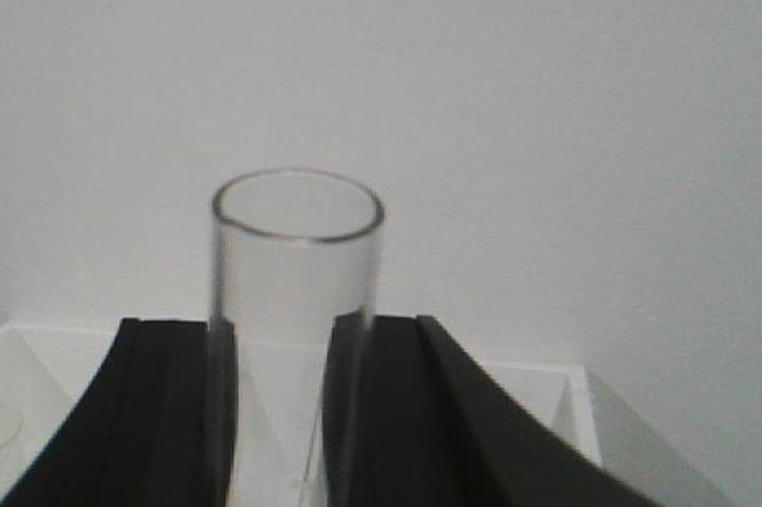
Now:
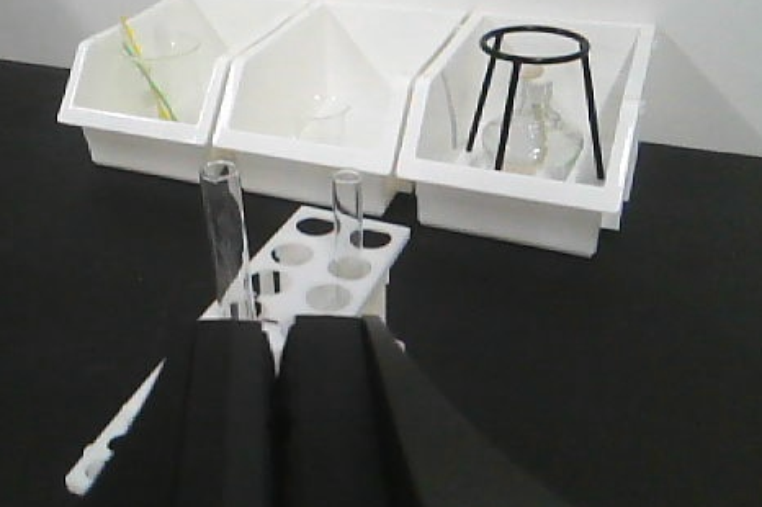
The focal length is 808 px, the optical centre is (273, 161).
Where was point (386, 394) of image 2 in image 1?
on the gripper
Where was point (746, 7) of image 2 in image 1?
[686, 347]
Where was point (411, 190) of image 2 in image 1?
out of view
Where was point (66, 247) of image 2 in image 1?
out of view
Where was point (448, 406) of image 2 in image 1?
on the gripper
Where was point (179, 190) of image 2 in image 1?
out of view
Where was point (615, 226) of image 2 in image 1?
out of view
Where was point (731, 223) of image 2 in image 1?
out of view
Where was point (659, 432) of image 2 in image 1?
out of view
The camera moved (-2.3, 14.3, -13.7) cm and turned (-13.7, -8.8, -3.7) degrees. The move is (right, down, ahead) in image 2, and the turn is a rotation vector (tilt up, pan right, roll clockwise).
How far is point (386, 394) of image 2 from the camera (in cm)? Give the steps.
In image 1: it moves with the camera, so can't triangulate
Estimated depth ≈ 9.6 cm
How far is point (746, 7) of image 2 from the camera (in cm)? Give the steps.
In image 1: (686, 347)
Lens distortion: small
Corrected for the turn = (686, 347) rotated by (13.7, 8.8, 3.7) degrees = (833, 190)
Parallax in y = 190 - 7 = 183 px
Pixels from centre = 190 - 161 = 29 px
Depth = (focal length · move down - pixels from centre · move ahead) / parallax = (808 · 14.3 - 29 · (-13.7)) / 183 = (11554.4 - (-397.3)) / 183 = 11951.7 / 183 = 65.3 cm
